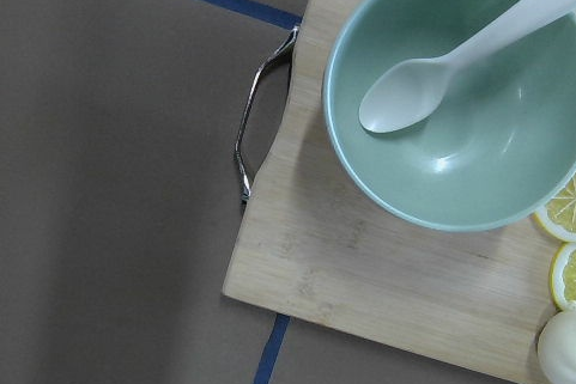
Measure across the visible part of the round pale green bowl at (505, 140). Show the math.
Physical size ≈ 13.5 cm
Opposite edges: (366, 0), (556, 190)
Apparent size = √((556 − 366)² + (190 − 0)²) = 269 px
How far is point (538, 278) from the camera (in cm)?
35.8
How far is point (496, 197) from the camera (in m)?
0.297
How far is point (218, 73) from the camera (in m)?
0.349
